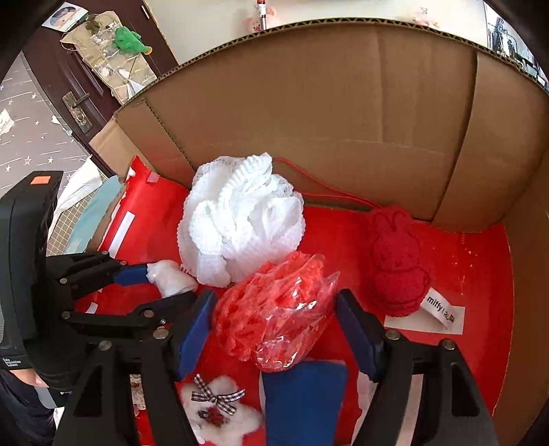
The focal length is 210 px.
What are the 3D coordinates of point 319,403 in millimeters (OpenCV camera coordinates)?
(26, 94, 91)

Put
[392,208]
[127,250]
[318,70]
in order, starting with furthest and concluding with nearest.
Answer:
[127,250] → [392,208] → [318,70]

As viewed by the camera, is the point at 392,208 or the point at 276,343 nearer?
the point at 276,343

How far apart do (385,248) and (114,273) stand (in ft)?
0.683

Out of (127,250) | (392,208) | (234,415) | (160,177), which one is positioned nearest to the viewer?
(234,415)

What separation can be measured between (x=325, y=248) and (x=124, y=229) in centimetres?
20.5

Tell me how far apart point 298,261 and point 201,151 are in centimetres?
12.3

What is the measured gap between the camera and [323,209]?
0.562 feet

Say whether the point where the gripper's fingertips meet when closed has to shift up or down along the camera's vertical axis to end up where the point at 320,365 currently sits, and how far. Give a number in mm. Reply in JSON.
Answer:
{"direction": "down", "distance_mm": 38}

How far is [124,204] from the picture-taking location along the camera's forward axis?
0.183 meters

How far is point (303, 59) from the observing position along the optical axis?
73 millimetres

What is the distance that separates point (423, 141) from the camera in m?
0.084

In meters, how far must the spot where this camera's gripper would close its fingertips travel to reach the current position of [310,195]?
0.084

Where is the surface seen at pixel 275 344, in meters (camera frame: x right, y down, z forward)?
(0.000, 0.048, 0.087)

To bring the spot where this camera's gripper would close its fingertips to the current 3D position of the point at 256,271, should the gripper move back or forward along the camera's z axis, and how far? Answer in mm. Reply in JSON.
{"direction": "back", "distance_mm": 19}

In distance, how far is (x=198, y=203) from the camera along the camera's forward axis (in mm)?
119

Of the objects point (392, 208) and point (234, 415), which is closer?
point (234, 415)

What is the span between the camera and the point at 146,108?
4.88 inches

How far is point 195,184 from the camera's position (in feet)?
0.446

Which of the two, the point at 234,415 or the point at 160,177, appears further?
the point at 160,177

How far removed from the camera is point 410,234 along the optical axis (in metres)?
0.113

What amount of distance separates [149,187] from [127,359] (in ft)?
0.656

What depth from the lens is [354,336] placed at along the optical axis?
0.264 feet

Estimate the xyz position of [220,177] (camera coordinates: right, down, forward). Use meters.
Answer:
(-0.035, -0.038, 0.127)

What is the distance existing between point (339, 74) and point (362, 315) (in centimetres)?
11.4

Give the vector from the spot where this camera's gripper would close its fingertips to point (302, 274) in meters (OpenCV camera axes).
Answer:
(0.012, -0.019, -0.029)

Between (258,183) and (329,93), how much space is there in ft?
0.207
